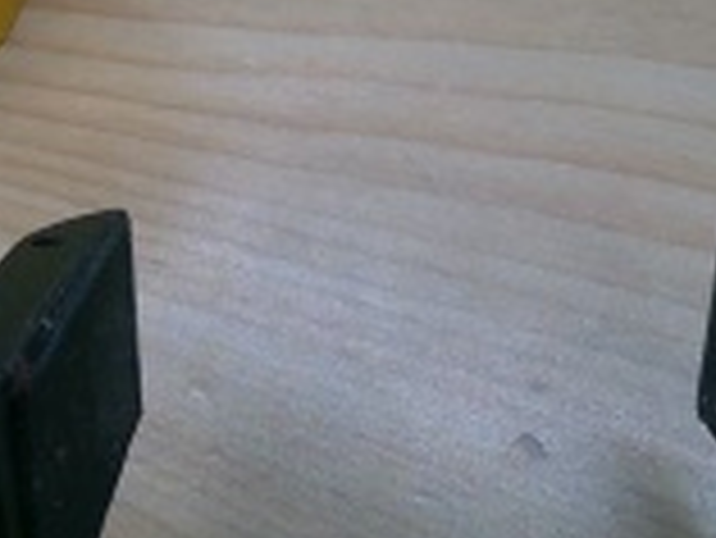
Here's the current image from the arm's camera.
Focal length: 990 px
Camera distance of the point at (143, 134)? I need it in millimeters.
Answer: 149 millimeters.
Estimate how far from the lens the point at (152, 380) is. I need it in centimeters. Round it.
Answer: 13 centimeters.
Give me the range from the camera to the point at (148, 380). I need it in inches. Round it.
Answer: 5 inches.
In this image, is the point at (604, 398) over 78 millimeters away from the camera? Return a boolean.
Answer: True
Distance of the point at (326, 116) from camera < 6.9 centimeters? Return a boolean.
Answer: False
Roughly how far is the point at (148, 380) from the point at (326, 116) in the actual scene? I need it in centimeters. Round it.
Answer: 5 centimeters.
